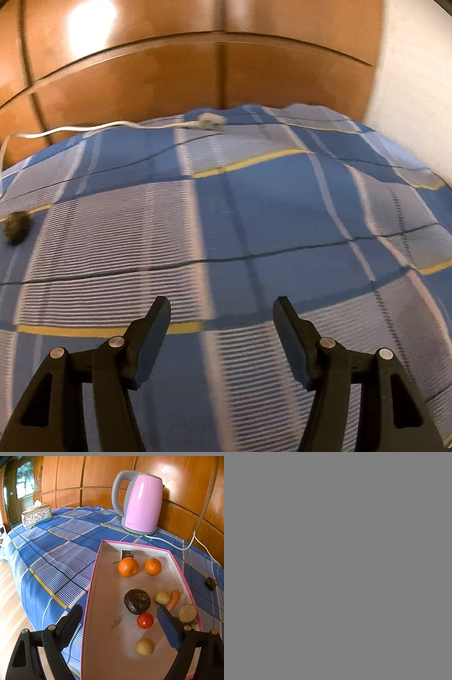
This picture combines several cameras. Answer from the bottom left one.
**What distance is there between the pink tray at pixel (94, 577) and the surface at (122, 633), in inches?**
4.1 inches

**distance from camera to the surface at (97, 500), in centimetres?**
60.0 centimetres

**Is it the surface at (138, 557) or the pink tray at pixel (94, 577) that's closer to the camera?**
The pink tray at pixel (94, 577)

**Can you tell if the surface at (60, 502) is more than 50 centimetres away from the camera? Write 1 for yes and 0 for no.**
1

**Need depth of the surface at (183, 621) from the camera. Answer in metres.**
0.124 metres

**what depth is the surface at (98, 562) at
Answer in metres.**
0.219 metres

